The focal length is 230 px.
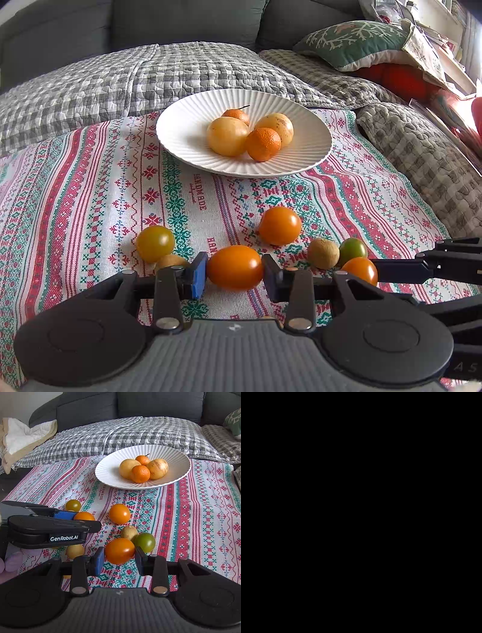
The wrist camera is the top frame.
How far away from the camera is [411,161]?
0.28 metres

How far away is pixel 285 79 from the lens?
37.5 centimetres

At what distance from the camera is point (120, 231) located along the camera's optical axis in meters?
0.18

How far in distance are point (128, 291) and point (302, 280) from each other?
0.245 feet

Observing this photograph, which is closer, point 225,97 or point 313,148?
point 313,148

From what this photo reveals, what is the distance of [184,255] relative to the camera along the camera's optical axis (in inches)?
7.11

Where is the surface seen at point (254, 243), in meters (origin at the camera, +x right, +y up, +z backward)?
(0.018, -0.033, -0.193)

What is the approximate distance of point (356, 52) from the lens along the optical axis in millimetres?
380

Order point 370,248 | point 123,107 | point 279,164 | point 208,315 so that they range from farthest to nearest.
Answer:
point 123,107, point 279,164, point 370,248, point 208,315

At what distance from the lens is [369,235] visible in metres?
0.20

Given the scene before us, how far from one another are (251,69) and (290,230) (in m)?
0.34

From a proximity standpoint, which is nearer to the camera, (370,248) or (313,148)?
(370,248)

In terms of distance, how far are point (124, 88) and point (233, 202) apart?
0.27 m

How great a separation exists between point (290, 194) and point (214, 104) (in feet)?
0.61

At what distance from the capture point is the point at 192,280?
0.347ft

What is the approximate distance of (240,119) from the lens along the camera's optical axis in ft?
0.88

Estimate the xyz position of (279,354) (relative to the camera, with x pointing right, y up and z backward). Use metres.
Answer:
(0.011, -0.037, -0.046)

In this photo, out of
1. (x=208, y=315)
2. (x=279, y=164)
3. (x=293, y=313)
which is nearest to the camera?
(x=293, y=313)

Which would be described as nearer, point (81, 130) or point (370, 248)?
point (370, 248)

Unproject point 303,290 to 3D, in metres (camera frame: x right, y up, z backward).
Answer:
(0.028, -0.034, -0.083)

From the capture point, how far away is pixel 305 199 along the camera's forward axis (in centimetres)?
22.5

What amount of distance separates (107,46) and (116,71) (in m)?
0.51

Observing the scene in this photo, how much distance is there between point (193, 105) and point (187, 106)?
11 mm
